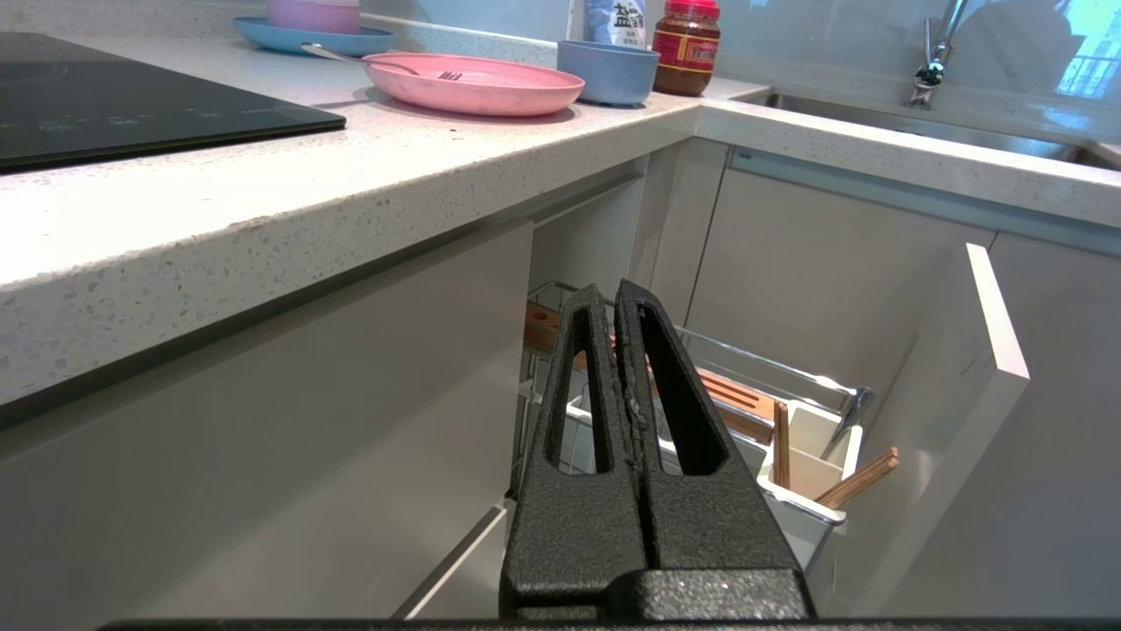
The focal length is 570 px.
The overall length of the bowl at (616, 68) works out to 11 cm.
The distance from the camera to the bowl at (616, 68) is 59 cm.
